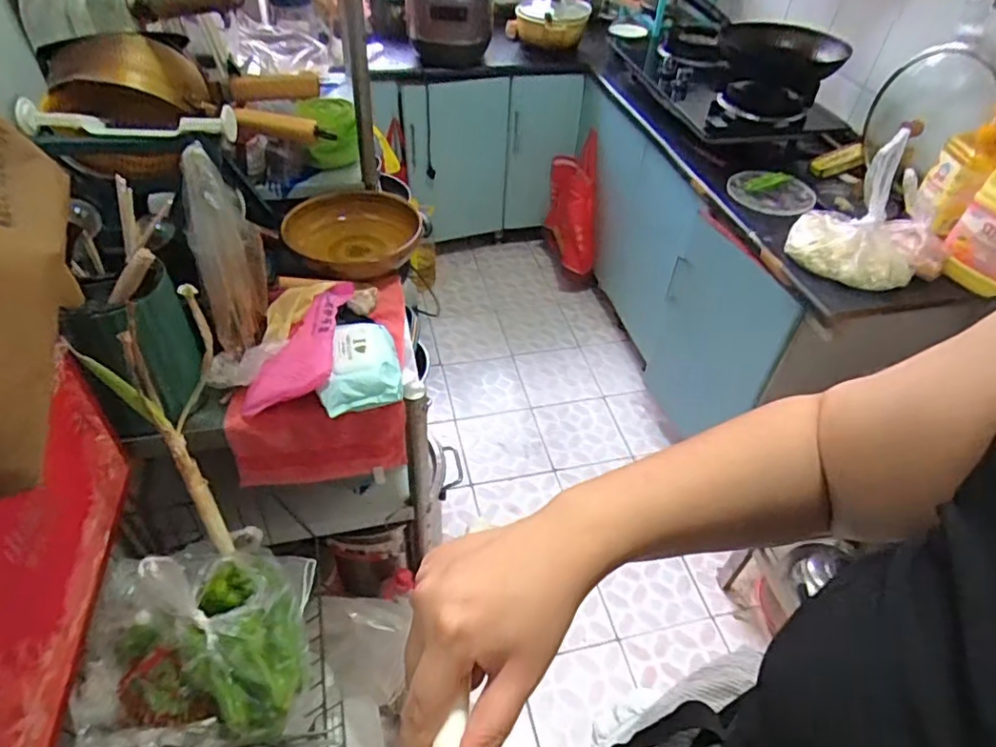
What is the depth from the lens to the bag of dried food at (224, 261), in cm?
79.3
